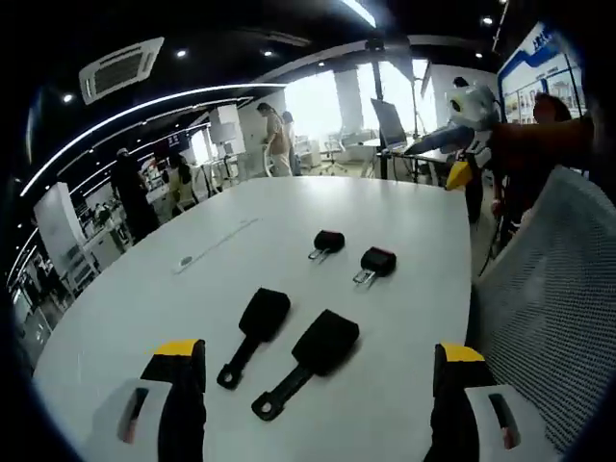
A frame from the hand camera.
### What's the depth to the spot at column 325, row 105? Give it in cm.
364.5 centimeters

### Need depth of the spot at column 315, row 226 from the camera. Give it in cm.
42.4 centimeters

### Work out how far the spot at column 426, row 303 is from the spot at column 398, row 197. Give it in cm.
29.9 centimeters

### is the spot at column 426, row 303 further away than 10 centimeters from cam
Reply YES or NO.
YES

### How far off is the spot at column 321, row 373 from whoever took this picture? Give it in cm.
19.1 centimeters

### What's the camera depth reading for the spot at column 398, row 197? Give it in cm.
45.3 centimeters

### Where along the depth axis is the spot at column 205, row 92, counting from the camera? Give it in cm.
300.0 centimeters

### Compute the norm of the vector from the spot at column 315, row 226 to the spot at column 432, row 212. Give it in cm.
25.5 centimeters

